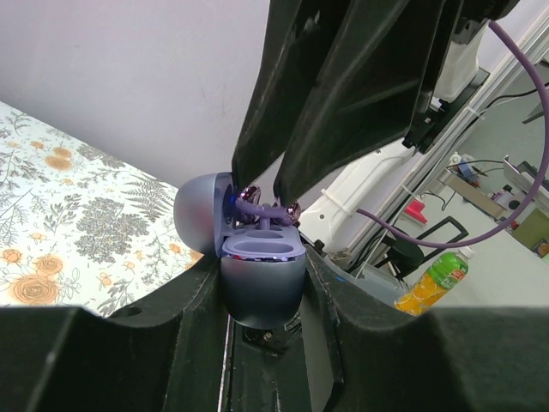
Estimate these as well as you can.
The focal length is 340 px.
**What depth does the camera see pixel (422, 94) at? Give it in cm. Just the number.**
15.6

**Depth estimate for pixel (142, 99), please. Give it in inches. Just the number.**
26.6

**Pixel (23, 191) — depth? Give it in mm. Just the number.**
474

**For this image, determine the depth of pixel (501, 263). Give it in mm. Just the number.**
2014

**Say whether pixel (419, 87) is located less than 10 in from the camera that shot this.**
yes

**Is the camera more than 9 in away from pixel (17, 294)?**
yes

